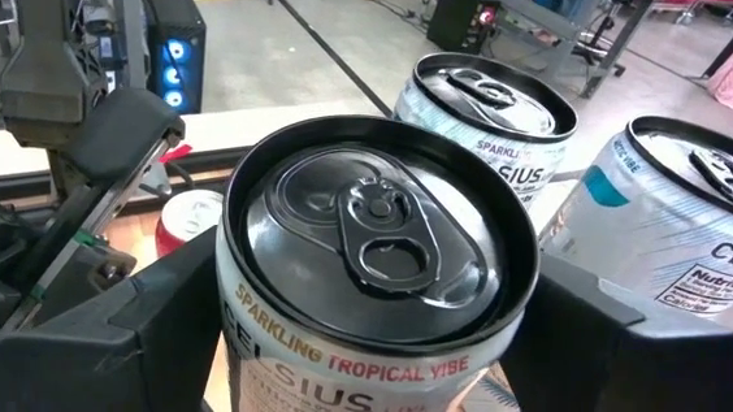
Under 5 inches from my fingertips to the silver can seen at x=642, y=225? yep
